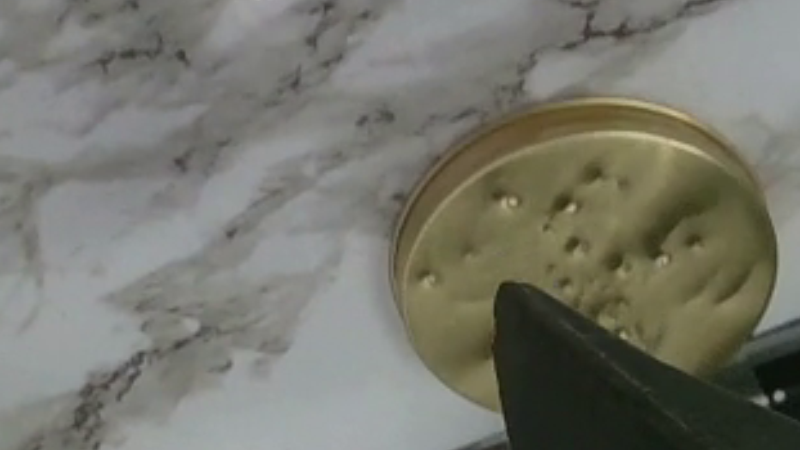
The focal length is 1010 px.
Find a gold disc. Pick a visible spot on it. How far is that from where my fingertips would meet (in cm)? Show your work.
Where the fingertips would meet: pixel (208, 304), depth ≈ 14.9 cm
Gold disc: pixel (613, 204), depth ≈ 21.2 cm
Forward = object depth - fingertip depth = 21.2 - 14.9 = 6.3 cm
Right of the fingertips ≈ 8.3 cm
Down from the fingertips ≈ -1.3 cm
Distance = √(forward² + right² + down²) = √(6.3² + 8.3² + (-1.3)²) = 10.5 cm
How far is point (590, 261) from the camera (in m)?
0.22
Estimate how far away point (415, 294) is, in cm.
22.7
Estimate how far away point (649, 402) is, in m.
0.10
